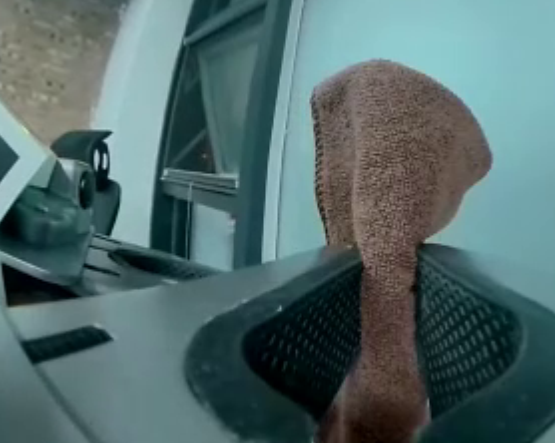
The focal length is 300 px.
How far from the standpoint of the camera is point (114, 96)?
179.2 cm

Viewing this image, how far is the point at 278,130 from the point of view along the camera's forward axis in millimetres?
1041

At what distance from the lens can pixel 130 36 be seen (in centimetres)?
173.8

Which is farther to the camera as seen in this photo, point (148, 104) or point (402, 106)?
point (148, 104)

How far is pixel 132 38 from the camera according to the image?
65.65 inches

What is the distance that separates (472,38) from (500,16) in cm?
9.0

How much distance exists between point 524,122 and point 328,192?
1.980 feet

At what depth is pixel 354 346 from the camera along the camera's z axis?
4.39 inches

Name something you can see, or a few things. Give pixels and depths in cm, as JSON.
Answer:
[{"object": "cloth", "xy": [392, 196], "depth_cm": 9.5}]

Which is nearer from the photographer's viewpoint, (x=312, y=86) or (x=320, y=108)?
(x=320, y=108)

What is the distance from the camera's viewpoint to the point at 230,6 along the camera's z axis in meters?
1.236

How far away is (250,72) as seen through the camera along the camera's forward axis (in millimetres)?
1342

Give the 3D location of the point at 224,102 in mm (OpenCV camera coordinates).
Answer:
(-301, -592, 1562)

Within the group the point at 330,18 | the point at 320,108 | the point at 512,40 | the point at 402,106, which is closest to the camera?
the point at 402,106

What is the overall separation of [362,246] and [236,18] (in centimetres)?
143.4

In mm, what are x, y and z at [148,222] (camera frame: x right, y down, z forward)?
(-709, 32, 1800)

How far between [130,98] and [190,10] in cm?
64.3

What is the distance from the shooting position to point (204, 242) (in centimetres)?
193.7
